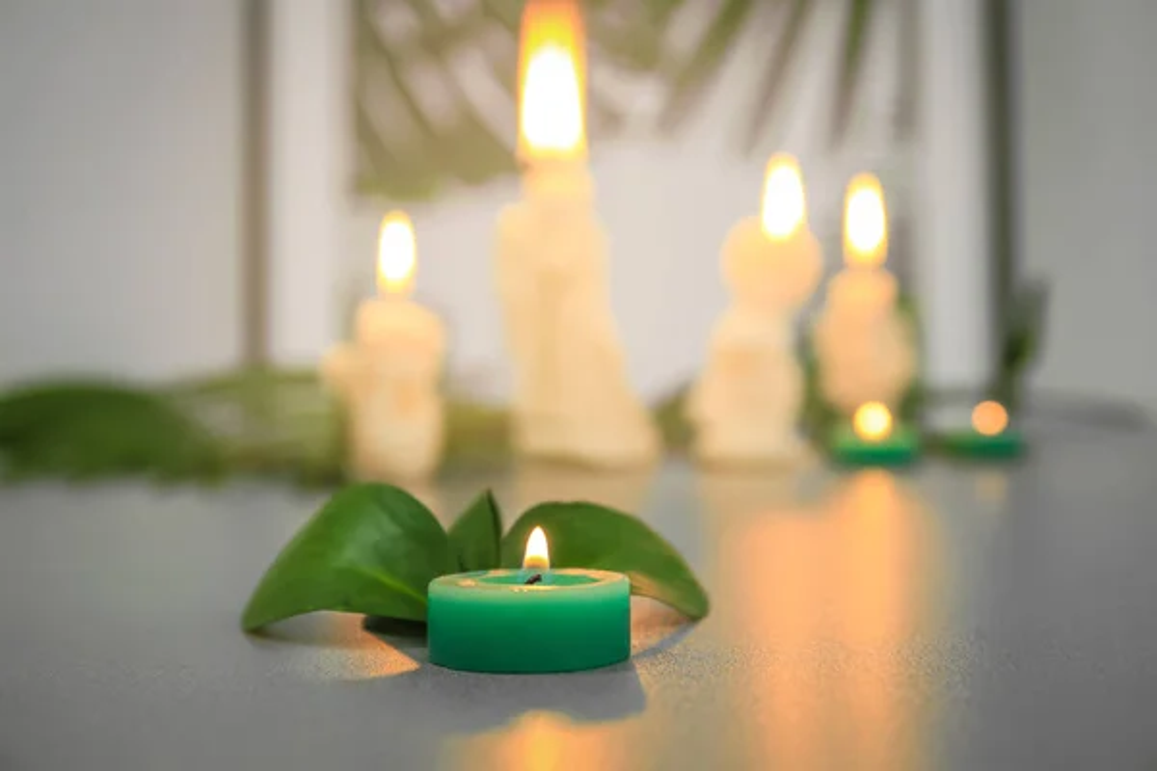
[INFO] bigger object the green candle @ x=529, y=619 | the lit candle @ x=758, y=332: the lit candle
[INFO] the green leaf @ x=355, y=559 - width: 1.0 in
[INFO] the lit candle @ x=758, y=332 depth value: 28.8 in
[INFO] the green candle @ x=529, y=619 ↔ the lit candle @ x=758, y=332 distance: 16.7 in
